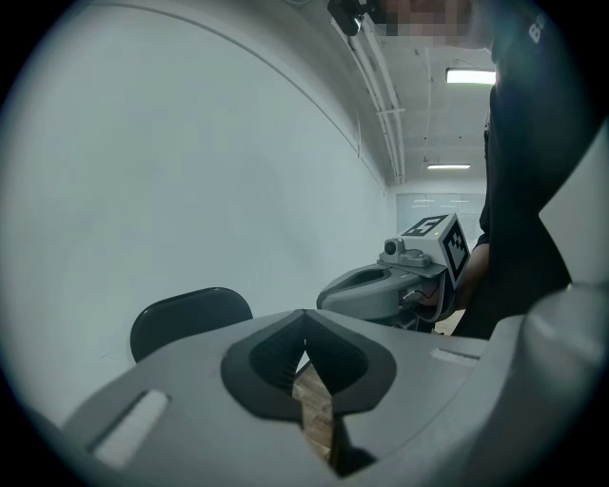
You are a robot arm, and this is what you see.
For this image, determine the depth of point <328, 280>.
44.8 inches
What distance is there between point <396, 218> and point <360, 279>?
202.3 inches
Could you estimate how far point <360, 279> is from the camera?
7.9 inches
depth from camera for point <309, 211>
34.4 inches
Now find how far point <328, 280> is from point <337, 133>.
51.4 inches
